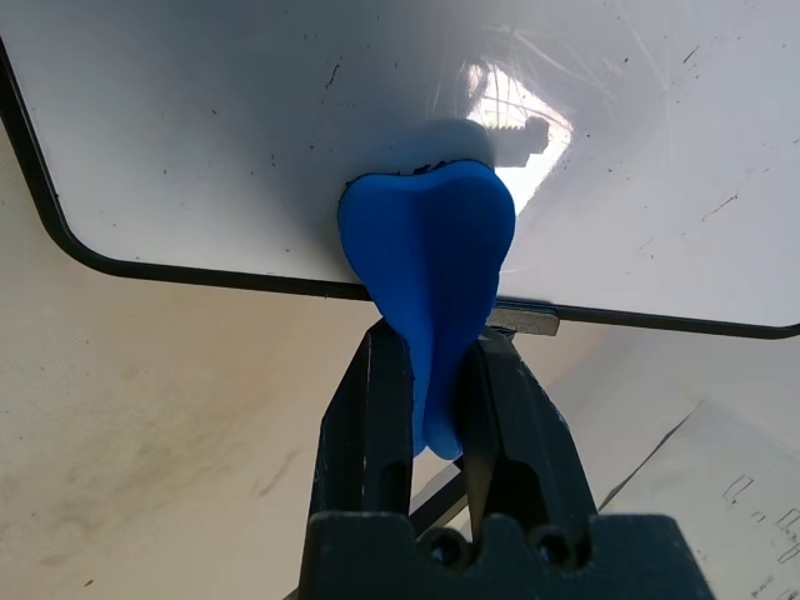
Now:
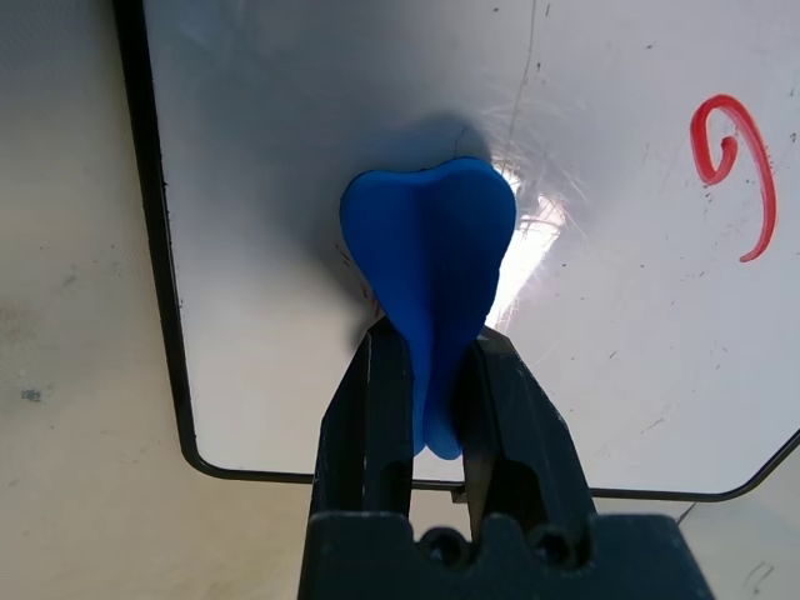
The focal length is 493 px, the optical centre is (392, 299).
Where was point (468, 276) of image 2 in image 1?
moved
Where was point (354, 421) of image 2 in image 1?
on the gripper
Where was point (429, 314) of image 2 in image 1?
moved
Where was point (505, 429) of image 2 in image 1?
on the gripper
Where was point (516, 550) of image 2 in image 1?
on the gripper
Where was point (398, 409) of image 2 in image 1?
on the gripper
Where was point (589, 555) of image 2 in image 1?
on the gripper
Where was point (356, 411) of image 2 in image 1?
on the gripper
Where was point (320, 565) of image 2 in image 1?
on the gripper
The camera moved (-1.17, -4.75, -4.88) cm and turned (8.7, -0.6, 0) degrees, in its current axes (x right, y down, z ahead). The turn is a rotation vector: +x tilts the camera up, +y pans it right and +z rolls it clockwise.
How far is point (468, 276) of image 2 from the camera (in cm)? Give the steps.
In image 1: it moved, so can't triangulate
Estimated depth ≈ 10.5 cm
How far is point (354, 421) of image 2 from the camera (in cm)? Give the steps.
In image 1: it moves with the camera, so can't triangulate
Estimated depth ≈ 8.7 cm
